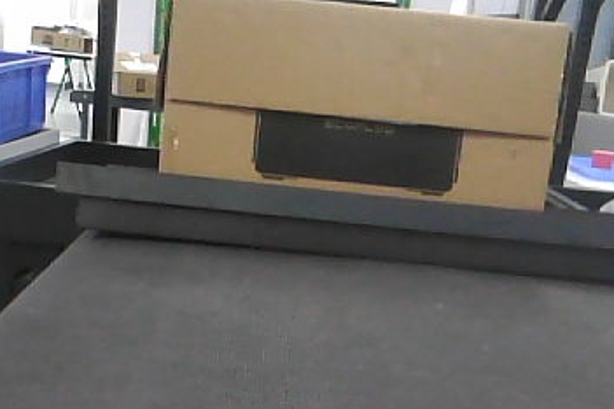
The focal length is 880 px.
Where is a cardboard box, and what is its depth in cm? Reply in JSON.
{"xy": [298, 93], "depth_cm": 101.4}
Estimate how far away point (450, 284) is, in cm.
96.0
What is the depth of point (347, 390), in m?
0.64
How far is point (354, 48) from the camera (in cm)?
100.0
